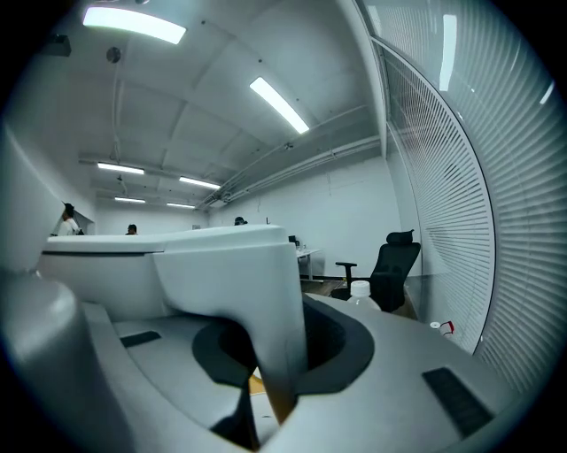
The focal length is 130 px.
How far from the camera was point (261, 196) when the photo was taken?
4.47m

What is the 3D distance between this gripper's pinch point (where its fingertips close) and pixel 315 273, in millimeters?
3389

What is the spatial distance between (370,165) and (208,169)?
4809mm

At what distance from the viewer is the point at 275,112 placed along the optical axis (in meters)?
2.42

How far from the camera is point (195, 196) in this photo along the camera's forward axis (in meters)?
5.53

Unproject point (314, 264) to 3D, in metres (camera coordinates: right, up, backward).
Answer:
(0.724, -0.961, -3.253)

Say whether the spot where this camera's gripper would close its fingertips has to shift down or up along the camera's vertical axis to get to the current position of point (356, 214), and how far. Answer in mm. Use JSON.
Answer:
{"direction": "up", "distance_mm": 318}

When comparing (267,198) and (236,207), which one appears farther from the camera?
(236,207)

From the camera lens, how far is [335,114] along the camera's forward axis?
2401mm

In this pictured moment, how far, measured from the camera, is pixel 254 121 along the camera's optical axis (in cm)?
260.6

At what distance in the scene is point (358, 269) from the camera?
8.584ft

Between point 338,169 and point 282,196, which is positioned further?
point 282,196

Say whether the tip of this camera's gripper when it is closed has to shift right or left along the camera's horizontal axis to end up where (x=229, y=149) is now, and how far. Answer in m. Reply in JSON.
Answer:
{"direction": "left", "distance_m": 1.600}

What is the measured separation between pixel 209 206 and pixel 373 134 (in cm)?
713.3

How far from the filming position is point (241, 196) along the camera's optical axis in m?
5.12

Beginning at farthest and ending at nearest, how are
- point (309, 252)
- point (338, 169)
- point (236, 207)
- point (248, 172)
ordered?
point (236, 207) → point (248, 172) → point (338, 169) → point (309, 252)

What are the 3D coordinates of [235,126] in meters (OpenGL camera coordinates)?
(-1.209, 2.422, -2.691)

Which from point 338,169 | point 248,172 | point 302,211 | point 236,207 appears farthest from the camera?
point 236,207

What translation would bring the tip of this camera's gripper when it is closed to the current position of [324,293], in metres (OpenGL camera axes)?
(0.736, -1.178, -2.169)

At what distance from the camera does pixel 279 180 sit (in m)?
3.61

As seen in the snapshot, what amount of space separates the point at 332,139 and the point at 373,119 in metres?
1.14

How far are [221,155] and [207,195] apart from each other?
2807 mm

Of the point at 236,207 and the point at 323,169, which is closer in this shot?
the point at 323,169

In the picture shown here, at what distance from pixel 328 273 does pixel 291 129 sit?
369.3 cm

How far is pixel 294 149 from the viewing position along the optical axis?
11.207 feet

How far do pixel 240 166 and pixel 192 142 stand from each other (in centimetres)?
174.3

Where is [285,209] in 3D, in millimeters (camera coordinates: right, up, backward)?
(14, 511, -3854)
